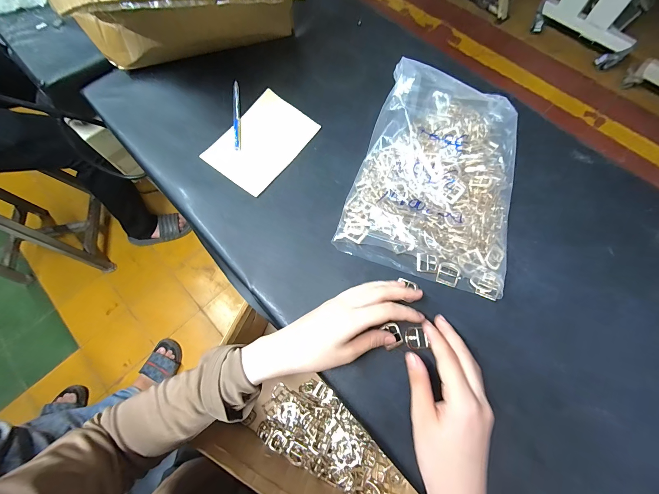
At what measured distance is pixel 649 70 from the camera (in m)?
1.239

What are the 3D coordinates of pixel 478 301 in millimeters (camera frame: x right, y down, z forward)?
(177, 65, 335)

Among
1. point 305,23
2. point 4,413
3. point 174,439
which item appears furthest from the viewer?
point 4,413

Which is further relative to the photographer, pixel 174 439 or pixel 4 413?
pixel 4 413

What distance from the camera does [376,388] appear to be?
0.311 metres

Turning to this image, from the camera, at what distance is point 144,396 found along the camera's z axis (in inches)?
11.84

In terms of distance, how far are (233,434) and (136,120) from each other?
18.82 inches

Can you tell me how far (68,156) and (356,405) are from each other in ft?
2.830

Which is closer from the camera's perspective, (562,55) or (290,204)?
(290,204)

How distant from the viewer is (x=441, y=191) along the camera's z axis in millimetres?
350

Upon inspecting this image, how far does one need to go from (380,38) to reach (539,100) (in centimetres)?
132.3

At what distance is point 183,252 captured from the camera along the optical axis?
41.69 inches

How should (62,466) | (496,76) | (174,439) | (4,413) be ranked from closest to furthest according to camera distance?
(62,466), (174,439), (4,413), (496,76)

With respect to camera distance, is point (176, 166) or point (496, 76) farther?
point (496, 76)

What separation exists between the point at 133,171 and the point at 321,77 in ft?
1.446

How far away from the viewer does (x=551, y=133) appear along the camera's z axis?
1.348ft

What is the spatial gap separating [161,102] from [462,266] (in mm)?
491

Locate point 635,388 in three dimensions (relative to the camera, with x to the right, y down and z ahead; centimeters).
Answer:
(32.3, 15.0, 29.8)

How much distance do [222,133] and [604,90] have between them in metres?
1.877

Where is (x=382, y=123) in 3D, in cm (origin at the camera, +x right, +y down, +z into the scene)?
(7.1, -16.4, 37.6)

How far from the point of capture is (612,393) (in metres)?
0.297

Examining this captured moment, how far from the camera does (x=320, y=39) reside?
0.494 metres

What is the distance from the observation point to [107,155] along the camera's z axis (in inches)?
20.79
